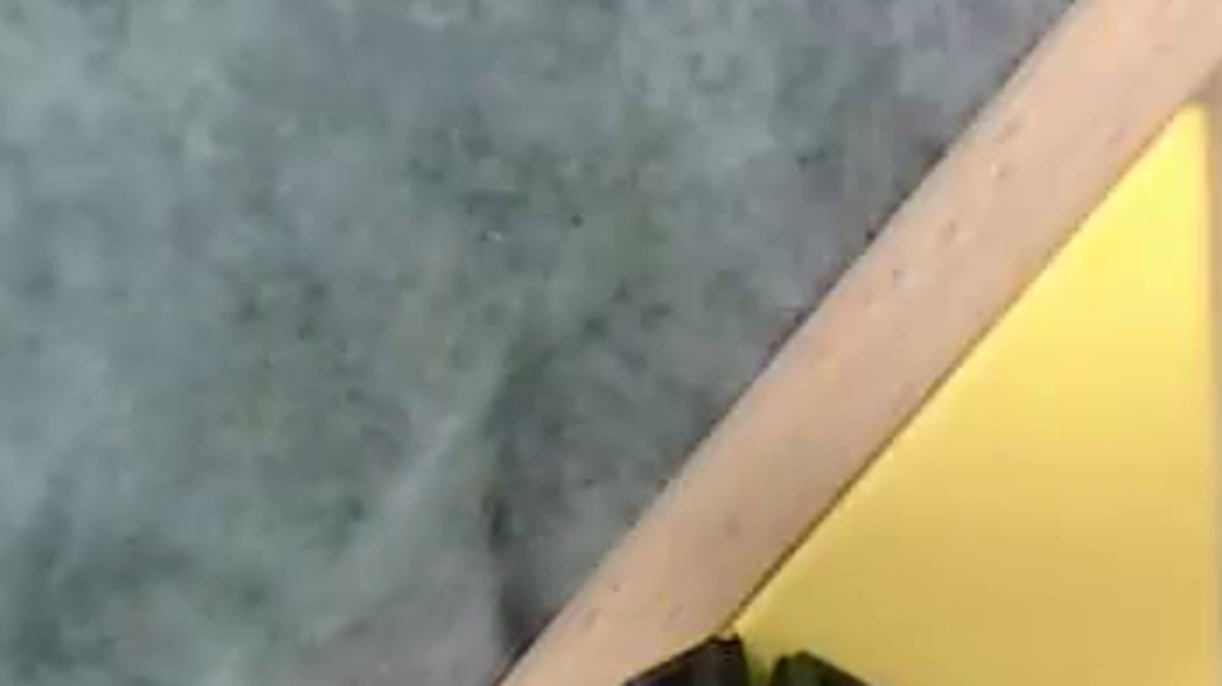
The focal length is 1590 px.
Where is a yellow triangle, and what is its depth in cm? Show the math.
Position in the image: (1013, 575)
Endpoints: (815, 531), (1218, 522)
Apparent span = √((1218 - 815)² + (531 - 522)²) = 403 px
Actual span ≈ 3.4 cm
Distance = focal length · actual span / apparent span = 1590 · 3.4 / 403 = 13.4 cm
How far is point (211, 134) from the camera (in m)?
0.131
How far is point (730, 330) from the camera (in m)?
0.134
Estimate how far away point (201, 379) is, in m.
0.138
